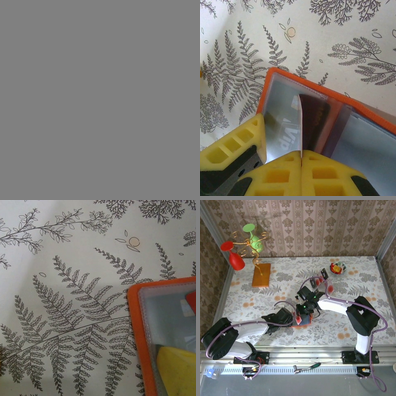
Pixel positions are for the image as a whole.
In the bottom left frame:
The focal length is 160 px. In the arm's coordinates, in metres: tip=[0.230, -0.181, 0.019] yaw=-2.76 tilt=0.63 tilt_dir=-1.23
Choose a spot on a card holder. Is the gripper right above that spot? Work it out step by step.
Card holder: at (171, 318)
Spot straight below the gripper: (77, 354)
Offset right in the image: about 0.061 m
Offset up in the image: about 0.022 m
Image right, in the arm's axes = (cos(yaw), sin(yaw)) = (cos(-2.76), sin(-2.76)) = (-0.928, -0.372)
Image up, in the arm's axes = (-sin(yaw), cos(yaw)) = (0.372, -0.928)
Move = offset right * image right + offset up * image up = 0.061 * (-0.928, -0.372) + 0.022 * (0.372, -0.928) = (-0.048, -0.043) m
New position = tip + move = (0.230, -0.181) + (-0.048, -0.043) = (0.182, -0.224) m
Length of the move = sqrt((-0.048)^2 + (-0.043)^2) = 0.064 m
Lined up (within 0.02 m)? 0.064 >= 0.02, so no
